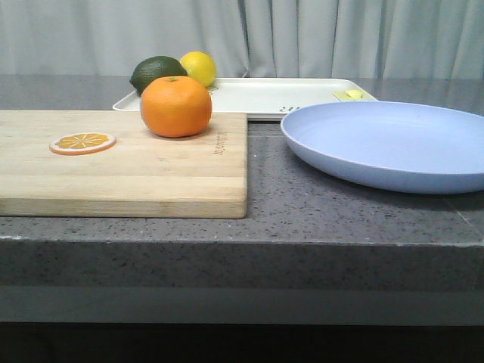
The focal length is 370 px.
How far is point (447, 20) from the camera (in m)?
0.822
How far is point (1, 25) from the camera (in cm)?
81.9
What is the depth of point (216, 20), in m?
0.831
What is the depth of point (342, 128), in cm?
44.6
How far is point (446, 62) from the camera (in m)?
0.840
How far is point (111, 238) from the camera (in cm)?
24.5
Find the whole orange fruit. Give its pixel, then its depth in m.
(172, 107), 0.356 m
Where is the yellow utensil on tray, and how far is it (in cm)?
(350, 94), 60.4 cm
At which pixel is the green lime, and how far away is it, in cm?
(150, 69), 58.5 cm
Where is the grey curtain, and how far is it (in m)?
(38, 38), 0.804 m
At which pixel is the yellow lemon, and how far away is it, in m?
(199, 66), 0.641 m
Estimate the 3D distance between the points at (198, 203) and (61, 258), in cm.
9.8
